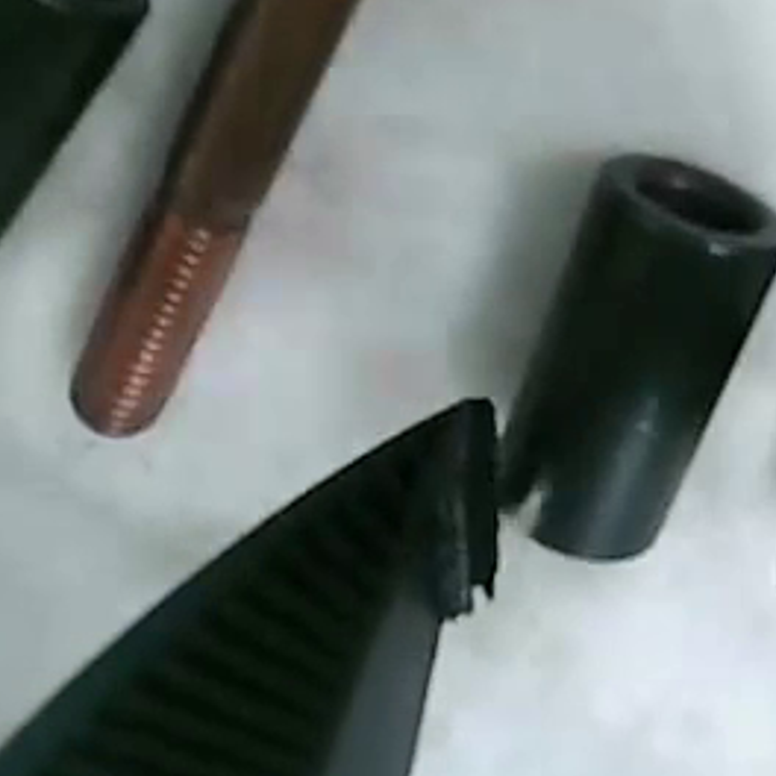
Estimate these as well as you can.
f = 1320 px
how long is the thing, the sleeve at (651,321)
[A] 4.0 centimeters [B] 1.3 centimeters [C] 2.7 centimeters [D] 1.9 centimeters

A

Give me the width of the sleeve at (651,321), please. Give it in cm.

1.8 centimeters

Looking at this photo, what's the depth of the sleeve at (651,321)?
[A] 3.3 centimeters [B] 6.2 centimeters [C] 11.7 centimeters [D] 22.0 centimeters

C

